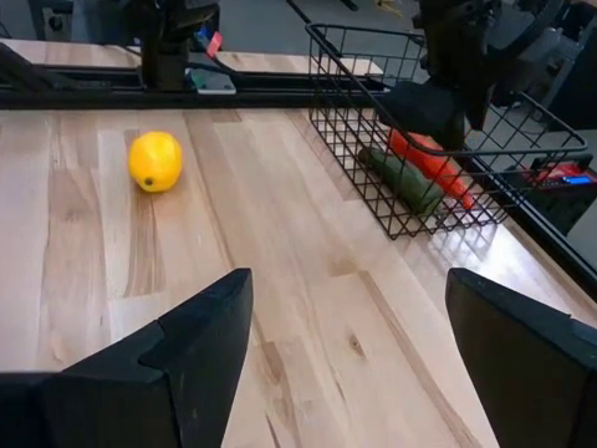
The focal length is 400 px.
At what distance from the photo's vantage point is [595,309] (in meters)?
0.396

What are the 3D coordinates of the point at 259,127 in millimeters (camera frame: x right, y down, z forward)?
(-50, -125, 529)

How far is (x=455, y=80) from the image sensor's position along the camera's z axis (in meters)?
0.364

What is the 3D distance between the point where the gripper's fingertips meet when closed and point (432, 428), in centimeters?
22.6

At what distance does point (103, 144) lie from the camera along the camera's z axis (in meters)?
0.444

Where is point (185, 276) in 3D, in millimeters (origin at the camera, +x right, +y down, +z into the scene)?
(-91, 43, 338)

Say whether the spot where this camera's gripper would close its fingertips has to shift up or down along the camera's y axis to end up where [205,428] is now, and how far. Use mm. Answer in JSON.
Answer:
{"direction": "down", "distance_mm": 20}

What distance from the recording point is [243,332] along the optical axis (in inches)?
3.80

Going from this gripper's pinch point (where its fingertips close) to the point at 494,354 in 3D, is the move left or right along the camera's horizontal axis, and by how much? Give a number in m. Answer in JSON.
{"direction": "right", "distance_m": 0.024}

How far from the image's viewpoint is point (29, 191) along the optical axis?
37.6 cm

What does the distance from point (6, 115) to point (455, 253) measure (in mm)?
503

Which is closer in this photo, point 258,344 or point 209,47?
point 258,344

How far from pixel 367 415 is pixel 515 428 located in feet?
0.736

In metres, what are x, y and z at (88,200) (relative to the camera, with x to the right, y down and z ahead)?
(-0.191, -0.021, 0.380)

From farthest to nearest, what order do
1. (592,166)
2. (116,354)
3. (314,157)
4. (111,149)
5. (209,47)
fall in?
(592,166), (209,47), (314,157), (111,149), (116,354)

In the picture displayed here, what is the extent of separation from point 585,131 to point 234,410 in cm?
353.8

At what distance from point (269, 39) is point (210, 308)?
10.398ft

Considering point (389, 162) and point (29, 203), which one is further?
point (389, 162)

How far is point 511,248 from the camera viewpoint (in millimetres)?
443

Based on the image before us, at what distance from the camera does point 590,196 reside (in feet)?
5.201

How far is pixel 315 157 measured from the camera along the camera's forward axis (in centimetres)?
50.2

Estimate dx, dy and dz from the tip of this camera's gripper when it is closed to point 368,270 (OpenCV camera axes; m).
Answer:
(0.050, 0.026, 0.272)

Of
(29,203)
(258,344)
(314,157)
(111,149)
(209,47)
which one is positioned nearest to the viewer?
(258,344)

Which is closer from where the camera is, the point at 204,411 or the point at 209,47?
the point at 204,411

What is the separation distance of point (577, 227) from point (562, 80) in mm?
1289

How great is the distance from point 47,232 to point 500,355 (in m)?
0.365

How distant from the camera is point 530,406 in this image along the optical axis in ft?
0.231
